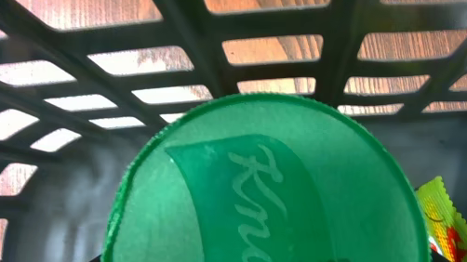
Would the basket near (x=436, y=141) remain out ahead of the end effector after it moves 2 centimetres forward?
yes
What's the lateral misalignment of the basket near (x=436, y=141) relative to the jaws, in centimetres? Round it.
8 centimetres to the right
